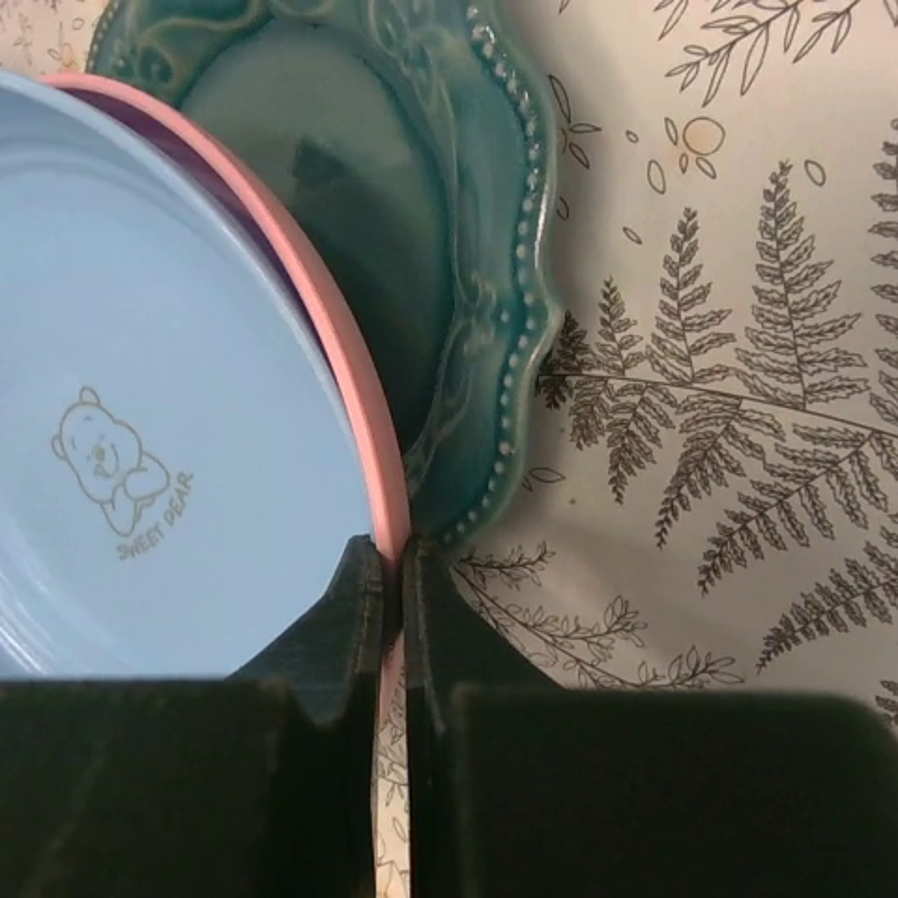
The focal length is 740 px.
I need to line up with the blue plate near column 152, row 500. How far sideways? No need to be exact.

66 millimetres to the left

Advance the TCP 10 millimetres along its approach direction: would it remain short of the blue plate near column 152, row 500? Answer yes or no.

yes

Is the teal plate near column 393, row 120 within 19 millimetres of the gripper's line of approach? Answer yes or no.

no

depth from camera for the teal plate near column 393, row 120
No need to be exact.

176 millimetres

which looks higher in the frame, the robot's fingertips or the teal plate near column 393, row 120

the teal plate near column 393, row 120

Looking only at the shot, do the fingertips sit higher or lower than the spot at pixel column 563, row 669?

higher

